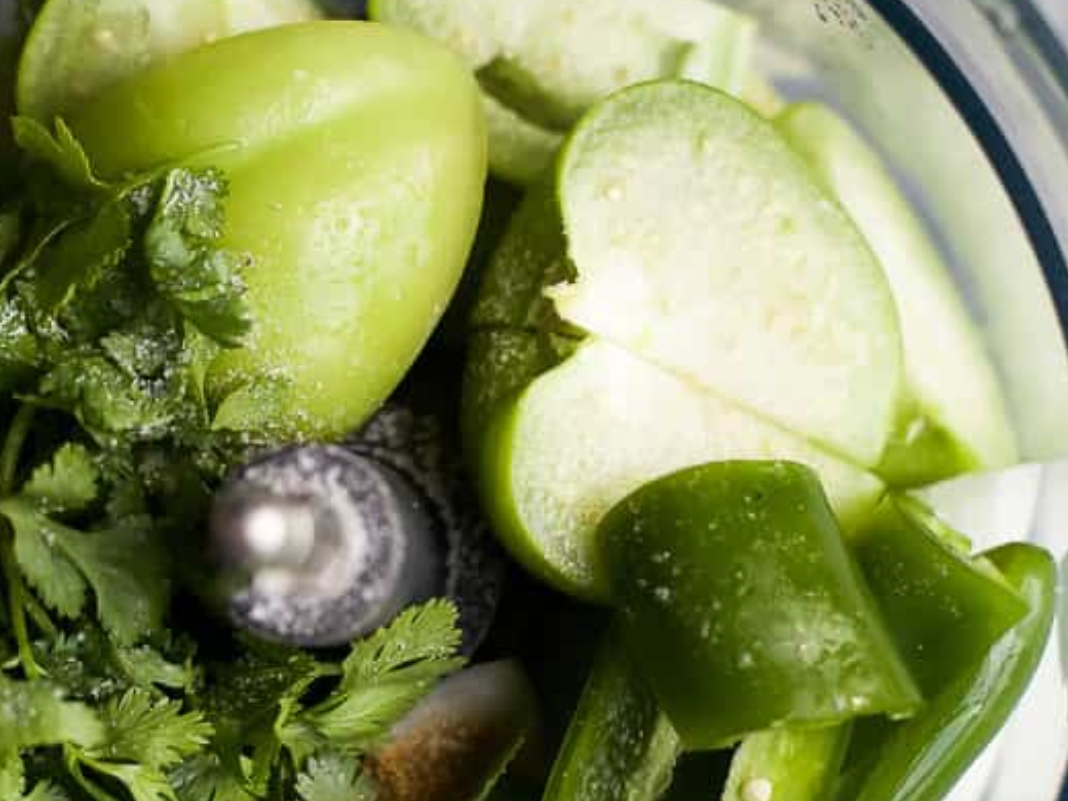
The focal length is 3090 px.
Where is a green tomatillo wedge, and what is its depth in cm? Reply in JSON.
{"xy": [317, 200], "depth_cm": 37.1}
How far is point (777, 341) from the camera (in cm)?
38.9
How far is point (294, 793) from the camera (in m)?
0.38
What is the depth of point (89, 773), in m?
0.37
